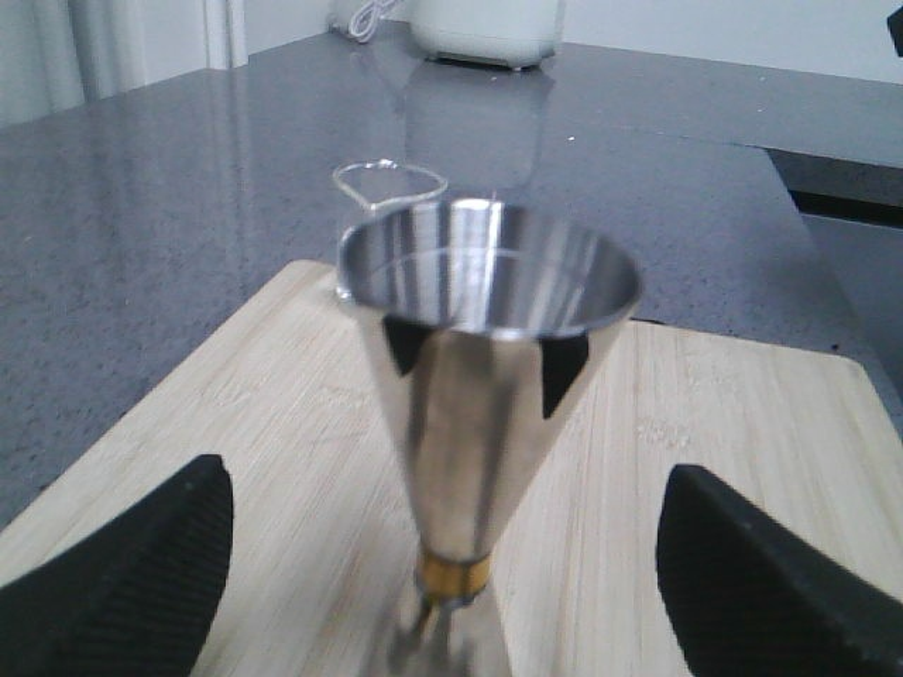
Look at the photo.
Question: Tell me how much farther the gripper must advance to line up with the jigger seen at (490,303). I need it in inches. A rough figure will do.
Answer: 1

